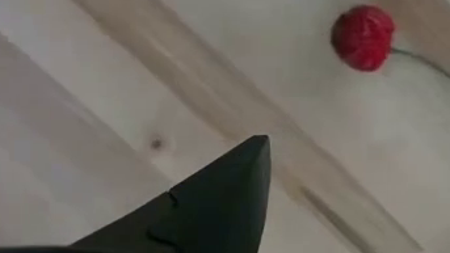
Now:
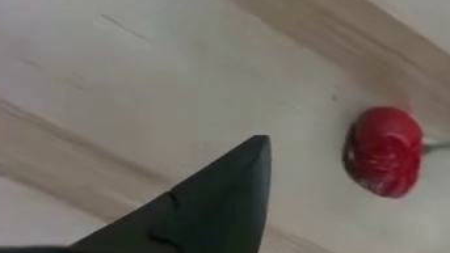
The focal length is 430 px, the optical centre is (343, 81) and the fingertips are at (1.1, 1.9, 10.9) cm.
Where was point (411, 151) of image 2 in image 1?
[383, 34]
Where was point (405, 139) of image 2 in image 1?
[381, 25]
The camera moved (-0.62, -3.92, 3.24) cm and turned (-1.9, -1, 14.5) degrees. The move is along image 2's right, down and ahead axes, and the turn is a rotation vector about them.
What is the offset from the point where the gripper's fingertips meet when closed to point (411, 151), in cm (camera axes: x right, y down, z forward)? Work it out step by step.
Same point in image 1: (383, 34)
Lens distortion: small
Corrected for the turn = (383, 34) rotated by (1.9, 1, -14.5) degrees = (376, 10)
Parallax in y = 10 − 151 = -141 px
Pixels from centre = 10 − 81 = -71 px
Depth = (focal length × move down − pixels from centre × move ahead) / parallax = (430 × (-3.92) − (-71) × 3.24) / (-141) = (-1685.6 − (-230.04)) / (-141) = -1455.56 / (-141) = 10.3 cm
Right of the camera = (x − centre x) × depth / focal length = (411 − 343) × 10.3 / 430 = 1.6 cm
Down from the camera = (y − centre y) × depth / focal length = (151 − 81) × 10.3 / 430 = 1.7 cm
Offset = (right, down, depth) − fingertips = (1.6, 1.7, 10.3) − (1.1, 1.9, 10.9) = (0.5, -0.2, -0.6) cm
Would closing now pinch that exact spot? yes
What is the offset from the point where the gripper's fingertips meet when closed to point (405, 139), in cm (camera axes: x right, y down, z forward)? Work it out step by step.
Same point in image 1: (381, 25)
Lens distortion: small
Corrected for the turn = (381, 25) rotated by (1.9, 1, -14.5) degrees = (372, 2)
Parallax in y = 2 − 139 = -137 px
Pixels from centre = 2 − 81 = -79 px
Depth = (focal length × move down − pixels from centre × move ahead) / parallax = (430 × (-3.92) − (-79) × 3.24) / (-137) = (-1685.6 − (-255.96)) / (-137) = -1429.64 / (-137) = 10.4 cm
Right of the camera = (x − centre x) × depth / focal length = (405 − 343) × 10.4 / 430 = 1.5 cm
Down from the camera = (y − centre y) × depth / focal length = (139 − 81) × 10.4 / 430 = 1.4 cm
Offset = (right, down, depth) − fingertips = (1.5, 1.4, 10.4) − (1.1, 1.9, 10.9) = (0.4, -0.5, -0.5) cm
Would closing now pinch that exact spot? yes
